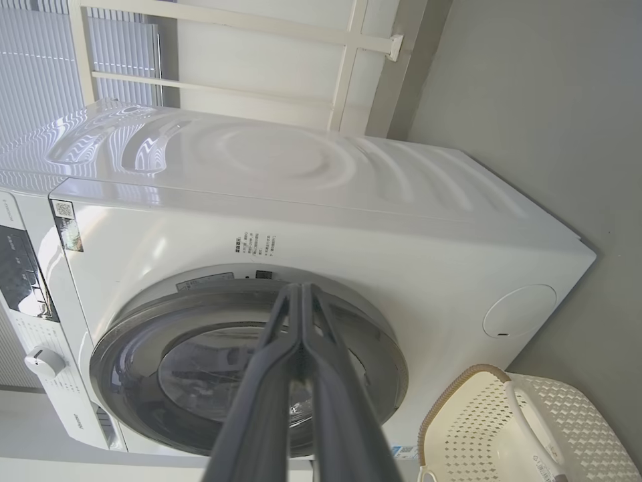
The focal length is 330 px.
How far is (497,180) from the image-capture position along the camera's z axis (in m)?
0.571

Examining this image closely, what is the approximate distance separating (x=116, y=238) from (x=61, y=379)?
31.6 centimetres

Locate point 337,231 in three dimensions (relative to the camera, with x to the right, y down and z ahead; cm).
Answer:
(1.8, -0.9, 35.4)

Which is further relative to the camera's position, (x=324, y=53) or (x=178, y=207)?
(x=324, y=53)

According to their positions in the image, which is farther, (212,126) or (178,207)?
(212,126)

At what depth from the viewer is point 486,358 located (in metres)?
0.513

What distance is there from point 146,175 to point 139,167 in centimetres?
2.5

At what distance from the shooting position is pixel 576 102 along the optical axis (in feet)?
1.597

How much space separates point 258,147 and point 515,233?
36.9 centimetres

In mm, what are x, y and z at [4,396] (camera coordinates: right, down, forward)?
(-1586, 786, 1431)

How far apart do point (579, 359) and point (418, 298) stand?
0.240 metres

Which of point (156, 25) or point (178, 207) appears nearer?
point (178, 207)

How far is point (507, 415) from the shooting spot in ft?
1.742

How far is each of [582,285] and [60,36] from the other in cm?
130.4

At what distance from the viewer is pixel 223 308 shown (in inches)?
13.49

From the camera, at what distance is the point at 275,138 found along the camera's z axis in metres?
0.544

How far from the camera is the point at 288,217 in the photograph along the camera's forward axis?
0.351m

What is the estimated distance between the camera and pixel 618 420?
0.392m

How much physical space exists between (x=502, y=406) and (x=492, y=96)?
1.820 feet

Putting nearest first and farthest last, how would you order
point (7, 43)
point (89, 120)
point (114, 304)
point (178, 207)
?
1. point (178, 207)
2. point (114, 304)
3. point (89, 120)
4. point (7, 43)

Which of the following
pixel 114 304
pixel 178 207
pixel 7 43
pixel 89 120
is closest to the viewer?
pixel 178 207

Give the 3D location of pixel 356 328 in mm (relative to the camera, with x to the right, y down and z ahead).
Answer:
(41, 99, 374)

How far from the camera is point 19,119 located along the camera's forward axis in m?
0.905
